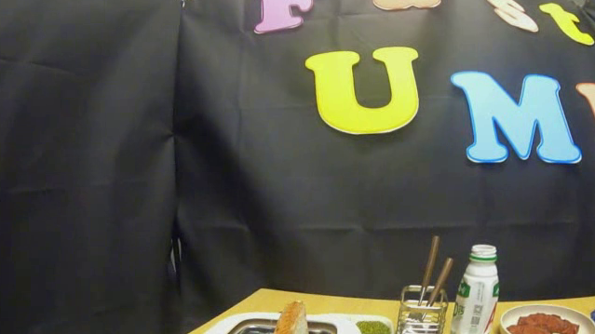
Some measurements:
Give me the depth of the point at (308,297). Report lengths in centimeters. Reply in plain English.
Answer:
Maybe 69.3 cm.
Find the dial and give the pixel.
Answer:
The camera can't see the dial from here.
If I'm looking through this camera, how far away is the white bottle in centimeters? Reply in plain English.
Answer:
I'd say 33.0 cm.
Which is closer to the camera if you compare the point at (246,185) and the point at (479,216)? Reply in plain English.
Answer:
The point at (479,216) is in front.
